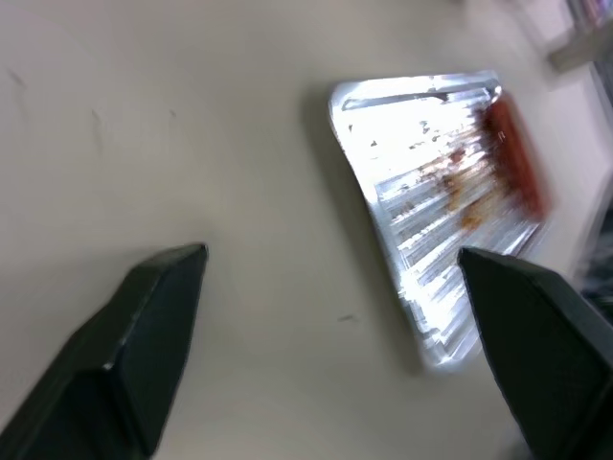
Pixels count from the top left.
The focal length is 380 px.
1. How far is the tray seen at 431,211 from me, looking through this camera? I need it in inches.
7.3in
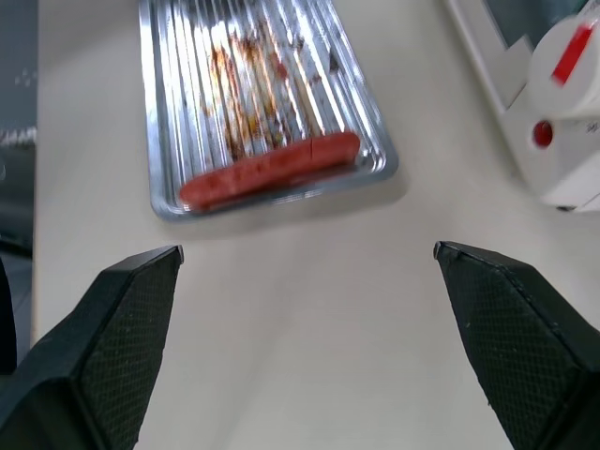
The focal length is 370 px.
2. How far is the sausage seen at 272,169 from me, looking through this camera? I need it in inches.
8.0in
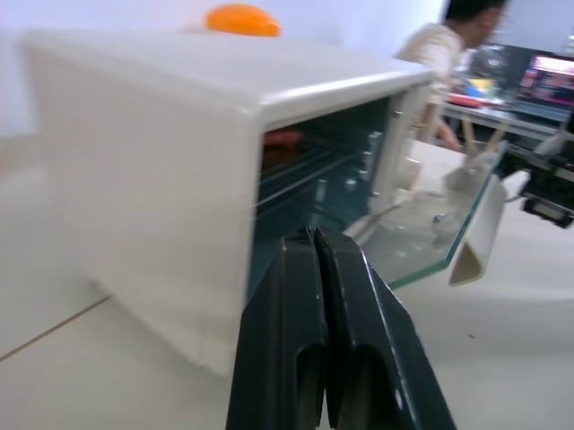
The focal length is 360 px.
3. How far is pixel 357,95 from me, looking through this camera? I need it in inches.
7.5in
